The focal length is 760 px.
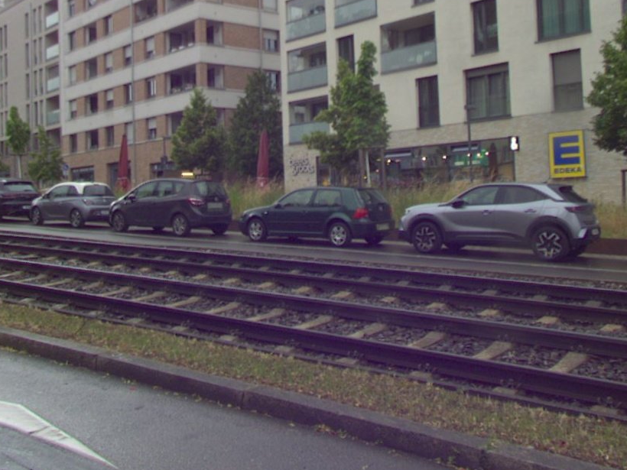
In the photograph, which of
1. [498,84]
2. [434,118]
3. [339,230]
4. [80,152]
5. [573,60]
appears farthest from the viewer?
[80,152]

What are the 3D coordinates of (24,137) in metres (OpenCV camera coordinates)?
(-12.83, -4.17, 32.62)

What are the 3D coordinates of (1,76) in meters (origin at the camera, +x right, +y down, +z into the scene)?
(-32.19, -15.81, 74.90)

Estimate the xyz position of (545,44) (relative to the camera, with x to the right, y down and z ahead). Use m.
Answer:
(9.34, -7.53, 31.34)

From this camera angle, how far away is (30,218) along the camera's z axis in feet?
84.4

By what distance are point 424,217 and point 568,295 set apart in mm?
6787

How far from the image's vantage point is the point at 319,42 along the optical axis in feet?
134

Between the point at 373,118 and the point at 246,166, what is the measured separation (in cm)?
2562

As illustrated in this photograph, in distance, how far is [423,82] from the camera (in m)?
36.4

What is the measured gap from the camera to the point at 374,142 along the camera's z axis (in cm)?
2200

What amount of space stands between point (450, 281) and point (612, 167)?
21.1 meters

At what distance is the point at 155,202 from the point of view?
21.3 m

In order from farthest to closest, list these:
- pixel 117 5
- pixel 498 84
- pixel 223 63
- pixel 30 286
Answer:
pixel 117 5 → pixel 223 63 → pixel 498 84 → pixel 30 286

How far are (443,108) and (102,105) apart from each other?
3294 centimetres

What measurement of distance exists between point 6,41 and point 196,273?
7029 cm

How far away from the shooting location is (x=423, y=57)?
35.8 m

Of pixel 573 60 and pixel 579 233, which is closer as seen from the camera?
pixel 579 233

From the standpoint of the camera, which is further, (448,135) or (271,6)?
(271,6)

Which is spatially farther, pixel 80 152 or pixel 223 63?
pixel 80 152

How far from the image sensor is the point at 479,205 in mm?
16375

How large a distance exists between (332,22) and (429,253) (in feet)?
84.3

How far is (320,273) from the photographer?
490 inches

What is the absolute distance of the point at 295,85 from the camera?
4215cm
